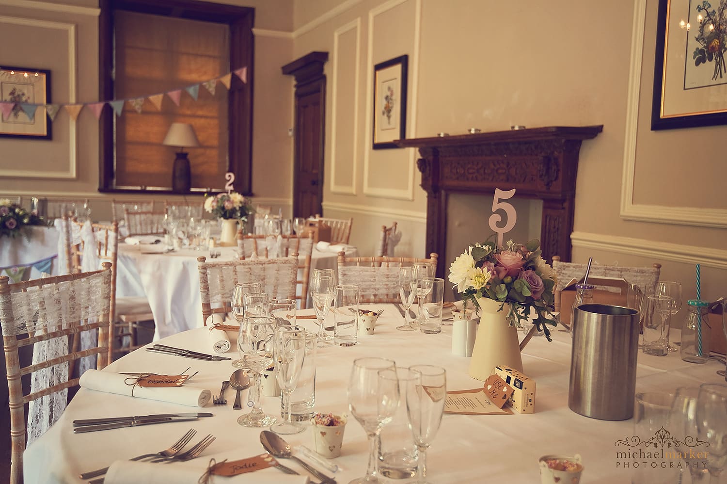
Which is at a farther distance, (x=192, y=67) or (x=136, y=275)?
(x=192, y=67)

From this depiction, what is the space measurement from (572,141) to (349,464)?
2.96 meters

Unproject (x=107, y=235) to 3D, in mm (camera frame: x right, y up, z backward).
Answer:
(-1495, 35, -3537)

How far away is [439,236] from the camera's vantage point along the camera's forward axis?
4.96m

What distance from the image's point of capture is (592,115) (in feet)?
11.6

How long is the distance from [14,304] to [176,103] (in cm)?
606

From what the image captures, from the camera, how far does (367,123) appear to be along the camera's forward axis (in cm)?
620

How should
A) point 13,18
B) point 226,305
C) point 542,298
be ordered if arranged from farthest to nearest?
point 13,18 → point 226,305 → point 542,298

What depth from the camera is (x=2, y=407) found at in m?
3.09

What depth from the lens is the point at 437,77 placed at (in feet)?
16.6

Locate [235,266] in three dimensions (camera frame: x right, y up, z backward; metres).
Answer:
(-0.49, -0.09, -2.34)

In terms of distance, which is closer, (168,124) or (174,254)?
(174,254)

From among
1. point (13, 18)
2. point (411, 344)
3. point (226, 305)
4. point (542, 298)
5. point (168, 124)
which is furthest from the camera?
point (168, 124)

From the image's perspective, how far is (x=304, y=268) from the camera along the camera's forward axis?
11.2 ft

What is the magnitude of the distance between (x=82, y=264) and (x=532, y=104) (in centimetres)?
306

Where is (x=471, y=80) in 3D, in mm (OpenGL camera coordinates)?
(826, 1229, -4621)

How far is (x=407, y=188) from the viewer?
5.50m

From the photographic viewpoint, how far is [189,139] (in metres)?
7.48

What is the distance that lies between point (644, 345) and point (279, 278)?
4.49 ft

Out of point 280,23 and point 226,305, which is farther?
point 280,23

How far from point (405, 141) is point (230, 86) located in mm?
3732

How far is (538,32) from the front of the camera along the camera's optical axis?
3.94m

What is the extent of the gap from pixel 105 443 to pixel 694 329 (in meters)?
1.58
